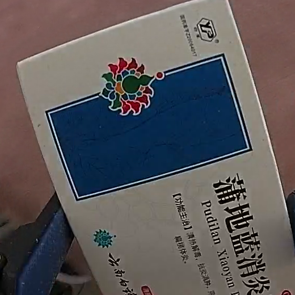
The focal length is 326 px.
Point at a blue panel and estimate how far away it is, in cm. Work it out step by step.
Pixel: (163, 165)
Endpoints: (61, 155), (238, 102)
Apparent span = √((238 − 61)² + (155 − 102)²) = 185 px
True span ≈ 5.6 cm
Depth = focal length × true span / apparent span = 326 × 5.6 / 185 = 9.9 cm
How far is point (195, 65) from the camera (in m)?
0.094
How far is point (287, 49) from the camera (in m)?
0.212
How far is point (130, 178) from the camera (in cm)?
9.5
